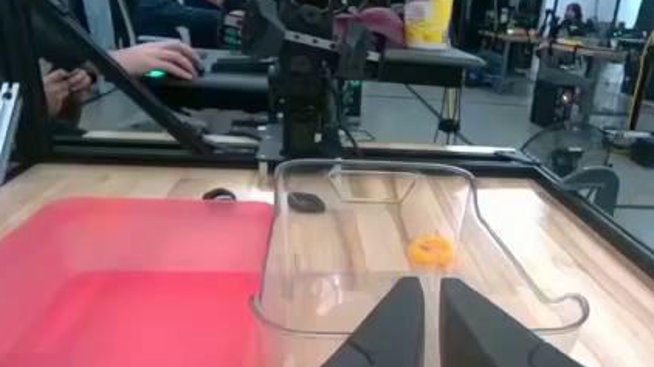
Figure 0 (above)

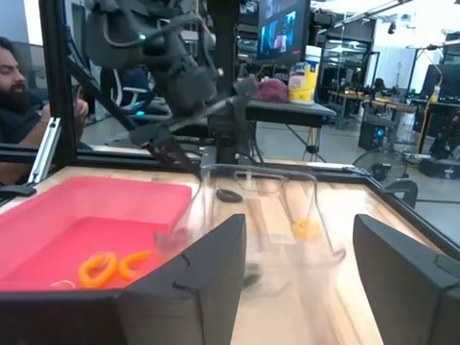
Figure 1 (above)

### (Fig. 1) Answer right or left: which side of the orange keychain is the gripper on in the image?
right

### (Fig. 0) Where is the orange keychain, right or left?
right

